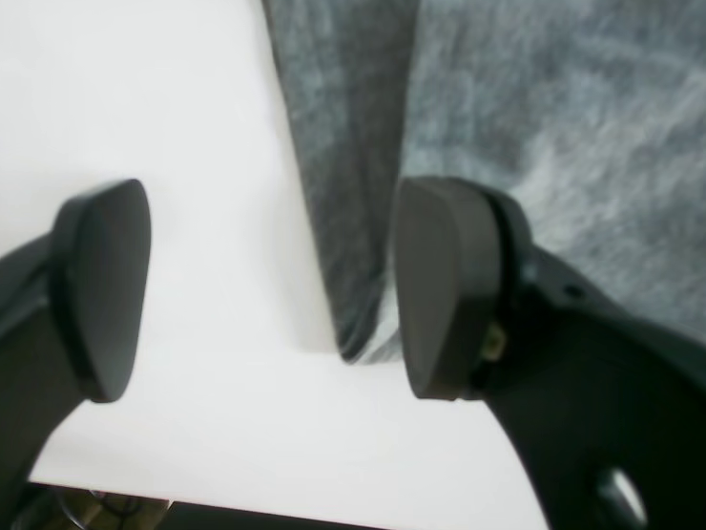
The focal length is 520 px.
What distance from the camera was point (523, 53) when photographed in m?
0.17

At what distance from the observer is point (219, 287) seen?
0.674 feet

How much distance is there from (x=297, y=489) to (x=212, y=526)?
1.495ft

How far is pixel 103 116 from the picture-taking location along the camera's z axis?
7.91 inches

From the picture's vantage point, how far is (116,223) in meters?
0.10

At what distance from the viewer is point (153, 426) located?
22.0cm

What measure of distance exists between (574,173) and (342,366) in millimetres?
105

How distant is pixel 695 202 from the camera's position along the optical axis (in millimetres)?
179

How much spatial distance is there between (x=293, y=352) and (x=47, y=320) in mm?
135

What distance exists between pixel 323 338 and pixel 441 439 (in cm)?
5.7

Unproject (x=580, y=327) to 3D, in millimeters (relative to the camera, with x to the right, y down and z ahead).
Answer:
(30, 8, 74)

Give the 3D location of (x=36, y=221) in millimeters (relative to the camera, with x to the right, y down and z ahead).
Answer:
(-140, -19, 213)

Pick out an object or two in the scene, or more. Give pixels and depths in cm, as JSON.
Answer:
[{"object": "T-shirt", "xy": [618, 133], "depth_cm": 17.2}]

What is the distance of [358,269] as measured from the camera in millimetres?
193

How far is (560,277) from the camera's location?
0.271ft
